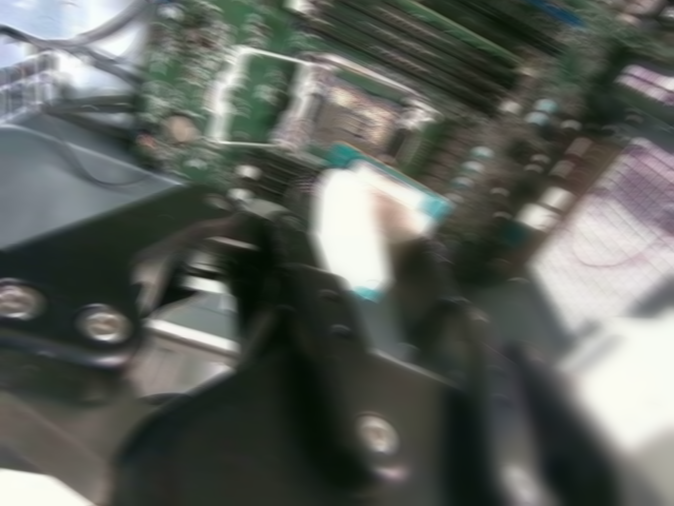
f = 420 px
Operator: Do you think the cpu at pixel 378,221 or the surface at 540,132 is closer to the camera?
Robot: the cpu at pixel 378,221
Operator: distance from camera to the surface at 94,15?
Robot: 27.2 centimeters
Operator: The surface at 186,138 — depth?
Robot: 30.1 centimeters
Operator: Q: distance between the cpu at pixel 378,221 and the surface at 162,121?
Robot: 22.5 centimeters
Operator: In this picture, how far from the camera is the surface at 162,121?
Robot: 30.0 centimeters
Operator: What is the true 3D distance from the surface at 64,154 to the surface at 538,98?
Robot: 33.2 centimeters
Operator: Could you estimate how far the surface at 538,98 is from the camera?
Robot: 28.2 centimeters
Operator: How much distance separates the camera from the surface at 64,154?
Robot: 29.4 centimeters
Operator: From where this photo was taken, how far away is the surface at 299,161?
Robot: 31.4 centimeters
